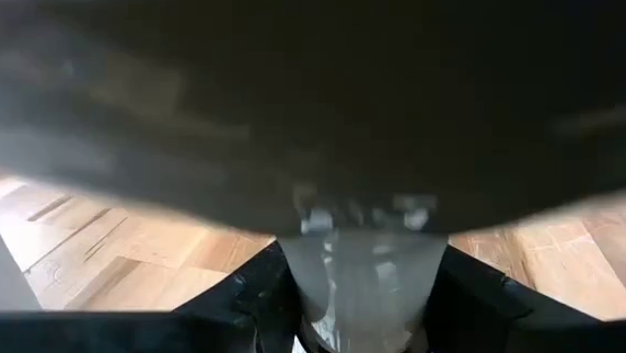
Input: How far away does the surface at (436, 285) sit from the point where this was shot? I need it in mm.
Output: 79
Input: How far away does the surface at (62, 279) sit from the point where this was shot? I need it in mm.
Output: 195
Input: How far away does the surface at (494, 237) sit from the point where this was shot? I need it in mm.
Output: 218
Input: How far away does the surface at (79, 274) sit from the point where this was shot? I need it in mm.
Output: 198
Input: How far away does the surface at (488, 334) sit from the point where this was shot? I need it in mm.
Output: 62
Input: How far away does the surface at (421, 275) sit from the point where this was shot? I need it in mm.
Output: 70
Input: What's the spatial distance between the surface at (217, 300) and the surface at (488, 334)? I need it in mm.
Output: 49
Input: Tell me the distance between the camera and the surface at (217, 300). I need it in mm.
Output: 62
